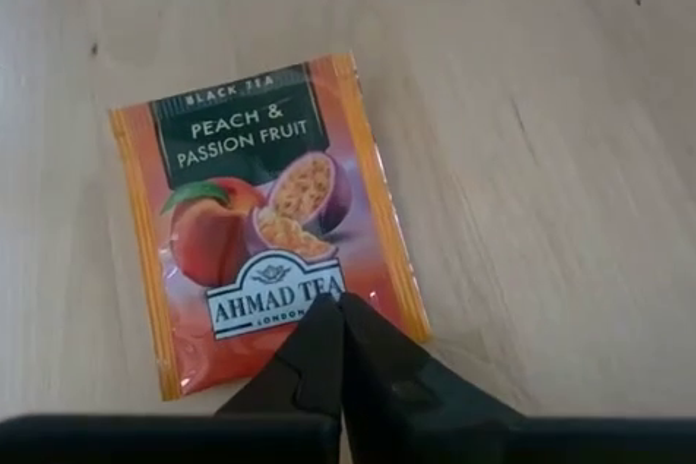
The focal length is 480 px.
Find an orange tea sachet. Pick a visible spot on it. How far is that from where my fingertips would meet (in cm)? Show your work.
Where the fingertips would meet: pixel (343, 324), depth ~ 10.9 cm
Orange tea sachet: pixel (266, 229), depth ~ 11.0 cm
Ahead = object depth - fingertip depth = 11.0 - 10.9 = 0.1 cm
Right of the fingertips ~ -1.7 cm
Down from the fingertips ~ -2.2 cm
Straight-line distance = sqrt(ahead**2 + right**2 + down**2) = sqrt(0.1**2 + (-1.7)**2 + (-2.2)**2) = 2.8 cm
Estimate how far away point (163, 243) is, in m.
0.114
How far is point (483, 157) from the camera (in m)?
0.108
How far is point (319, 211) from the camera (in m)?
0.110
